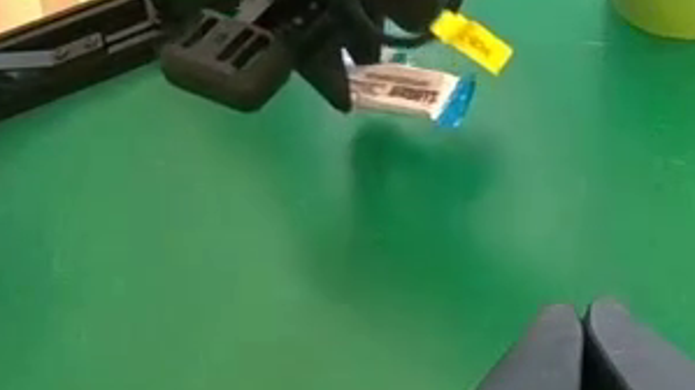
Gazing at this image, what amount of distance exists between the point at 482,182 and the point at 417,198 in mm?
37

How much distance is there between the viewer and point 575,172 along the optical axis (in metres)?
0.40

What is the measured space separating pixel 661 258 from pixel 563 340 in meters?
0.30

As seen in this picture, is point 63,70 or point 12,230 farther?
point 63,70

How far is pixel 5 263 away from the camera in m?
0.48

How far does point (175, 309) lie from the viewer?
0.42 metres

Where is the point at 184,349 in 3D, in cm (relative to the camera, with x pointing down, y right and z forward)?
(7.7, -7.8, 40.2)

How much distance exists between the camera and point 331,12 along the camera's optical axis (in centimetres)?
37.0

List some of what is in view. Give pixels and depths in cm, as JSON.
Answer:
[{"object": "green table", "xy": [384, 284], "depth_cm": 39.2}]

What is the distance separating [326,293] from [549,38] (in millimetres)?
219

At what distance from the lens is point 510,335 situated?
1.155ft

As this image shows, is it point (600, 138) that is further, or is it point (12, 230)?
point (12, 230)

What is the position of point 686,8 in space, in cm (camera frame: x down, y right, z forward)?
(-11.2, 19.9, 41.6)

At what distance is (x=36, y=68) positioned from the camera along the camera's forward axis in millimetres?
547

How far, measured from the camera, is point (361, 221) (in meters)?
0.42

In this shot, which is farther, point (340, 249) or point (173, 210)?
point (173, 210)

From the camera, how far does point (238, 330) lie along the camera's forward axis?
40.0 centimetres
